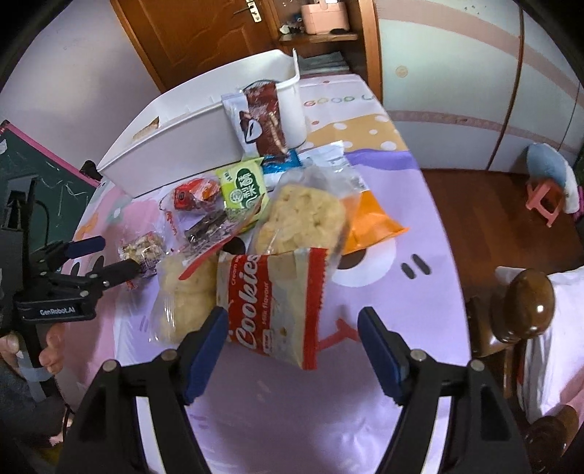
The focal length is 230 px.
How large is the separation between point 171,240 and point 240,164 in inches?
4.45

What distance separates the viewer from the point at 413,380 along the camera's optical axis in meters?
0.061

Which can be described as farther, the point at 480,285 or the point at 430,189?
the point at 430,189

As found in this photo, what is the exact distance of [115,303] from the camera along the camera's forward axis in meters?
0.199

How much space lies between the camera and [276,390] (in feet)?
0.433

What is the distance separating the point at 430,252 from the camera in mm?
151

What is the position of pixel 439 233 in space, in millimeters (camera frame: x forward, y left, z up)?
(156, -122, 15)

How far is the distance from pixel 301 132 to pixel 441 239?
181 millimetres

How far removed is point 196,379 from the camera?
6.7cm

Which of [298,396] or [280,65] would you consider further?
[280,65]

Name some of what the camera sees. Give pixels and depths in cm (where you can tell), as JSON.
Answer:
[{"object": "pink stool", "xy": [544, 197]}, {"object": "orange packet", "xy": [369, 222], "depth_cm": 15.6}, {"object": "wooden bedpost", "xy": [529, 303]}, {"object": "chalkboard", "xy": [41, 184]}]

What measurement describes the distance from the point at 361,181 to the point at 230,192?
0.373 ft

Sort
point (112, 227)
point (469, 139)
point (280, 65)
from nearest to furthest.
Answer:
1. point (112, 227)
2. point (280, 65)
3. point (469, 139)

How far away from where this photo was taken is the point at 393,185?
0.188 metres

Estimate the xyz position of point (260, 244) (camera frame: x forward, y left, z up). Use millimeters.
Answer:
(149, 22, 5)

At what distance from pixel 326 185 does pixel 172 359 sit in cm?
16.0

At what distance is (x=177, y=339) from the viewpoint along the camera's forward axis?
0.136 m

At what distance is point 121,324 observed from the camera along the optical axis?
0.184 m
